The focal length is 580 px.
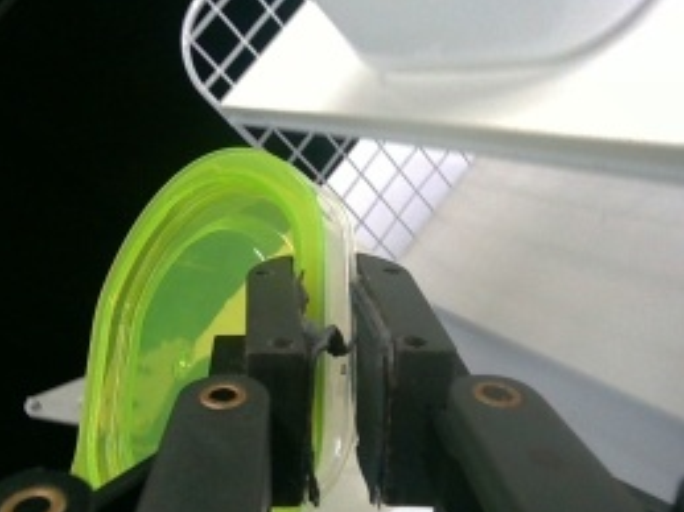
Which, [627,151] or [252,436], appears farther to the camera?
[627,151]

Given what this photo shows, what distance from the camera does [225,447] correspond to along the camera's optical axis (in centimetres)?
6.3

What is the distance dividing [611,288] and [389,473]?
0.951ft

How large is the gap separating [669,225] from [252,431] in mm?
332

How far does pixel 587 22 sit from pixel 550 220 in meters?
0.246

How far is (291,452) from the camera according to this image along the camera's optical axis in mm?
80

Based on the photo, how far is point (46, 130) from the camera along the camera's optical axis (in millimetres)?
1025

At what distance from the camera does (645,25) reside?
0.160 m

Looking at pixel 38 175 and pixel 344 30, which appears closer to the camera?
pixel 344 30

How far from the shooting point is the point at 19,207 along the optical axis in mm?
1029

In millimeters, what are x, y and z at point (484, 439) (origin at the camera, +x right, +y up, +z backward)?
(16, -20, -65)

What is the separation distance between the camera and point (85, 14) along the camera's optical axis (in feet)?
3.328

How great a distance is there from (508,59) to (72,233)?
1088 mm

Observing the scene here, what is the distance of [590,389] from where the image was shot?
1.063 ft

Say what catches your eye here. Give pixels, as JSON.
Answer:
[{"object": "bowl", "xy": [178, 302]}]

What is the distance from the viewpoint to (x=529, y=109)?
16.8 centimetres

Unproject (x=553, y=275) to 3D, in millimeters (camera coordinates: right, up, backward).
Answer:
(126, -12, -363)

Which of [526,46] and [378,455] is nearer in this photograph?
[378,455]
